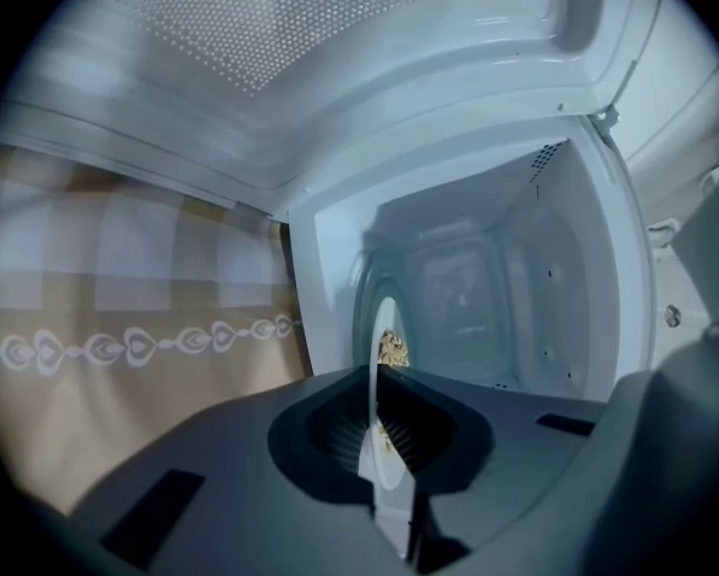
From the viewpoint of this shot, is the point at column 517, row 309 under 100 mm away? no
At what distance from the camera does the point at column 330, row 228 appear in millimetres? 135 mm
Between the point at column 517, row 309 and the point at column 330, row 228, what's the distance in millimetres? 327 mm
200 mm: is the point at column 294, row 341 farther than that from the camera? no
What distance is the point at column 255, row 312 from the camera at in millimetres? 116 mm
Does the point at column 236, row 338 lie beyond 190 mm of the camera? no
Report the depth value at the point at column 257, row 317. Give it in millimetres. 116 mm
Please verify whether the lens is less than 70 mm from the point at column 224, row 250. no
